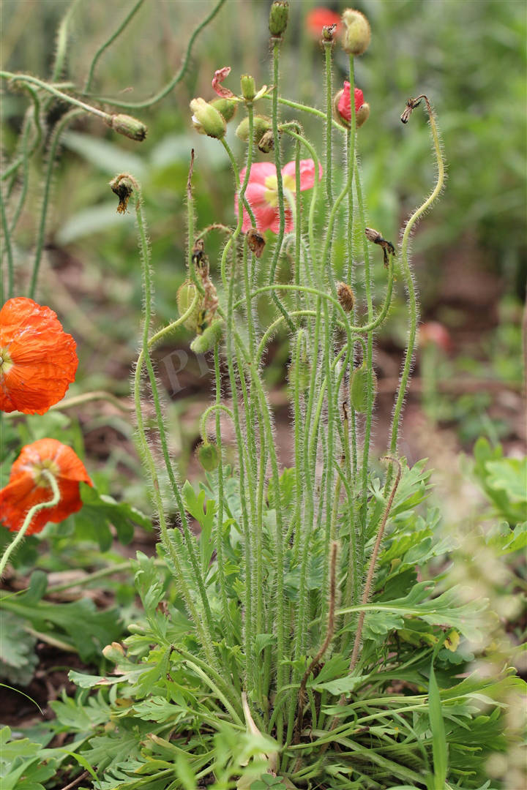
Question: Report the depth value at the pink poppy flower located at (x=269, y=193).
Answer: The camera is 23.7 in from the pink poppy flower located at (x=269, y=193).

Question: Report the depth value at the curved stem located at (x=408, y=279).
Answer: The camera is 21.6 in from the curved stem located at (x=408, y=279).

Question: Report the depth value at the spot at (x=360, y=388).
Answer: The camera is 22.6 in from the spot at (x=360, y=388).

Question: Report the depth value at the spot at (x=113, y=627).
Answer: The camera is 28.2 in from the spot at (x=113, y=627).

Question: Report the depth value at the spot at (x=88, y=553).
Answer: The camera is 32.5 in from the spot at (x=88, y=553).

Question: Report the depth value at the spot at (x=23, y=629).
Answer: The camera is 27.6 in from the spot at (x=23, y=629).

